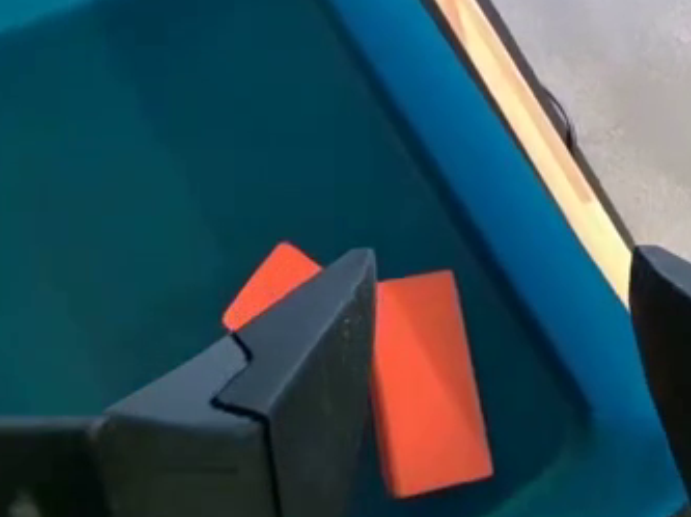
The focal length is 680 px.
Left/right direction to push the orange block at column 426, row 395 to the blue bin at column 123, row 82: left.
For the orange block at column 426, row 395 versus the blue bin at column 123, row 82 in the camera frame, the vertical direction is down.
